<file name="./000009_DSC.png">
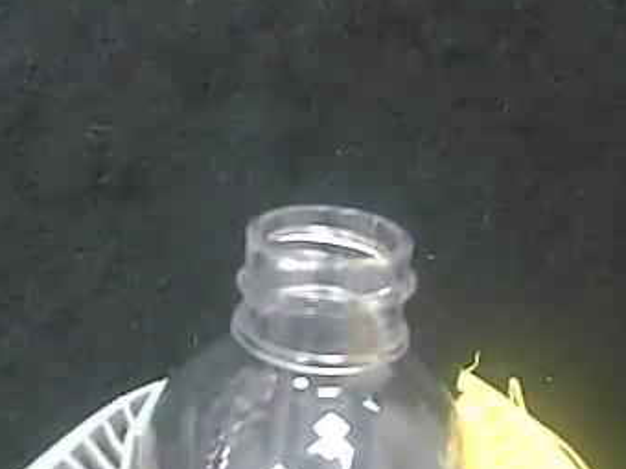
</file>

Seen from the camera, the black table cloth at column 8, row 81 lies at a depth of 20 centimeters.
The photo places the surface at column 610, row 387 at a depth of 21 centimeters.
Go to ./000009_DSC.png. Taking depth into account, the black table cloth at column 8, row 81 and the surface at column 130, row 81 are 3 centimeters apart.
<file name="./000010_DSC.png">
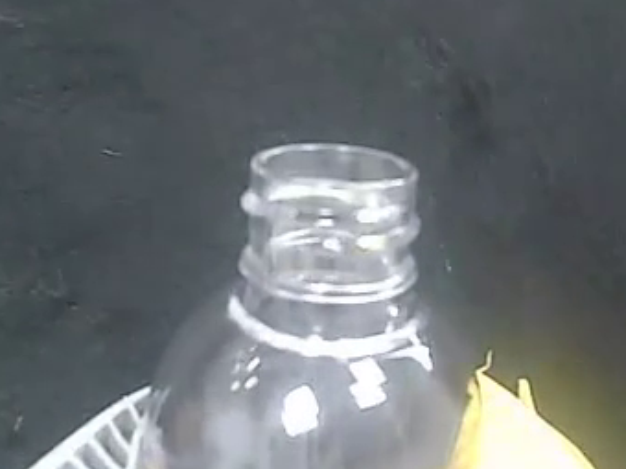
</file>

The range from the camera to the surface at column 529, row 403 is 21 centimeters.
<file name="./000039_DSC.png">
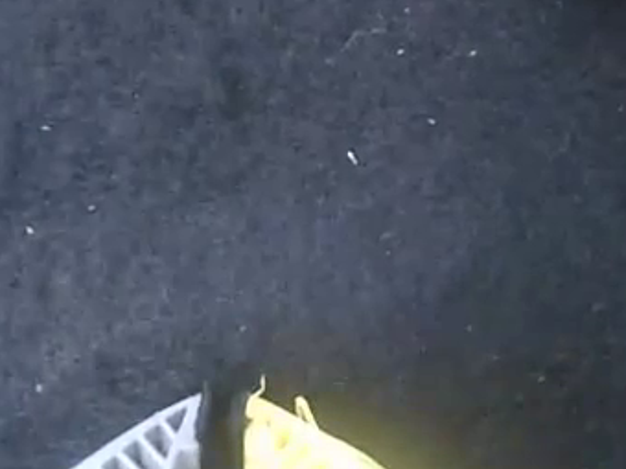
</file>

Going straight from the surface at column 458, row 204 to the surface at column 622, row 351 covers 4 centimeters.
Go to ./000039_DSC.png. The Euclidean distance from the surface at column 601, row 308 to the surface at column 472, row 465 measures 3 centimeters.
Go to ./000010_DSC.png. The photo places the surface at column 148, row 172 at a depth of 21 centimeters.
